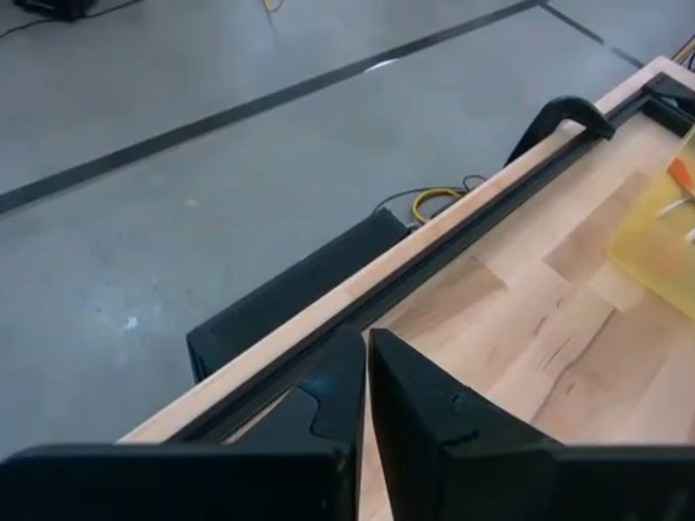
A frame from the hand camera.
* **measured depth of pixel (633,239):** 43.3 centimetres
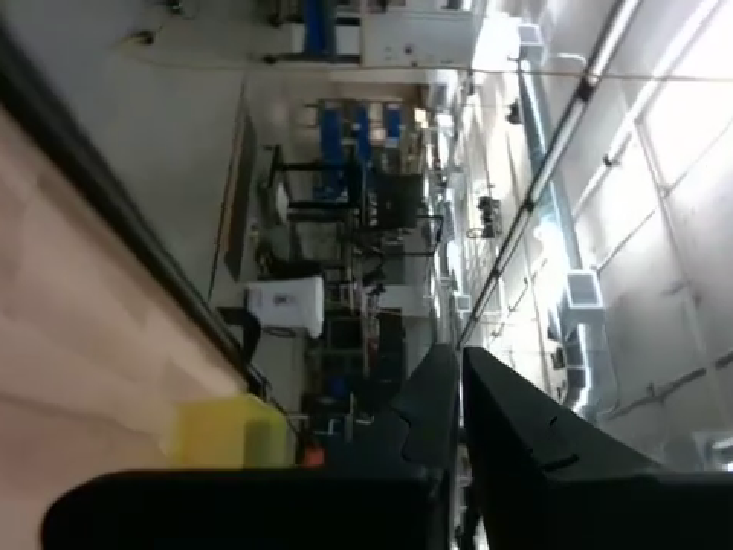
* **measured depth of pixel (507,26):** 498.7 centimetres
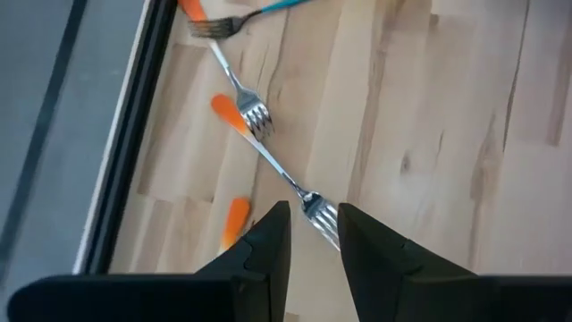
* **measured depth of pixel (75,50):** 134.7 centimetres
